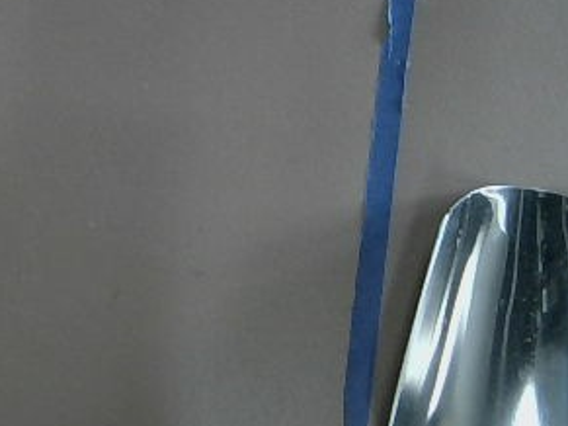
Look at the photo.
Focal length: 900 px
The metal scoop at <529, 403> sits 32.9 cm from the camera.
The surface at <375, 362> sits 34.1 cm from the camera.
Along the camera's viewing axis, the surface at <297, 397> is 34.0 cm out.
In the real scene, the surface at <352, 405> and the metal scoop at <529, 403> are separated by 6.0 cm, point to point.
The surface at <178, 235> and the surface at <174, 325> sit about 3.3 cm from each other.
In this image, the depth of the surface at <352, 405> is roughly 34.2 cm.
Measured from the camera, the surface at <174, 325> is 33.6 cm away.
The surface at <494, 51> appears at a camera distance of 33.5 cm.
